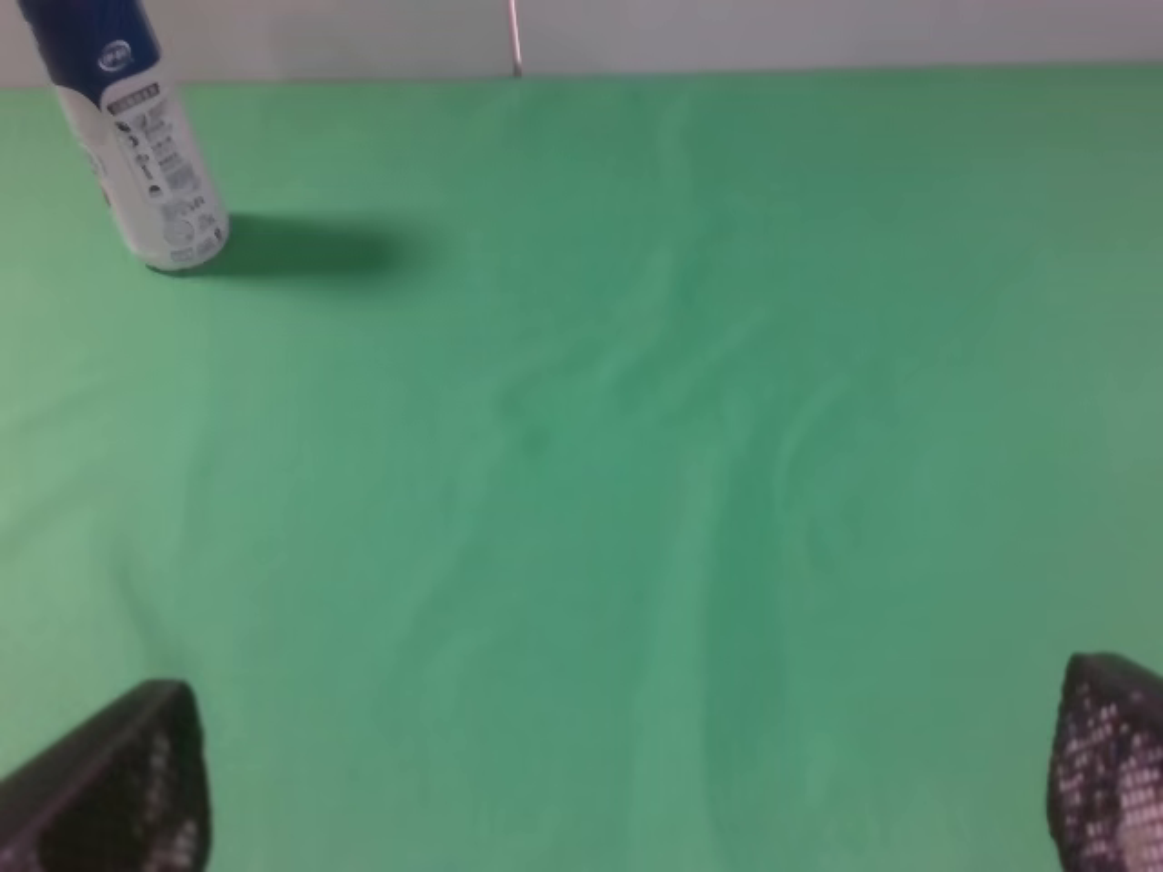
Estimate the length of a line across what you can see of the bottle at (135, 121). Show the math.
Physical size ≈ 4.6 cm
Edges: (81, 145), (178, 103)
Size in pixels = √((178 - 81)² + (145 - 103)²) = 106 px
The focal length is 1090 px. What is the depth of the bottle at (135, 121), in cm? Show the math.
Depth = focal length · physical size / size in pixels = 1090 · 4.6 / 106 = 47.3 cm
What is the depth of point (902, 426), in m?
0.463
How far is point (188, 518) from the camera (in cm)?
44.5
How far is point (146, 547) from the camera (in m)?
0.437
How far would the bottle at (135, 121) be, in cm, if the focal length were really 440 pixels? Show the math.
Depth = focal length · physical size / size in pixels = 440 · 4.6 / 106 = 19.1 cm
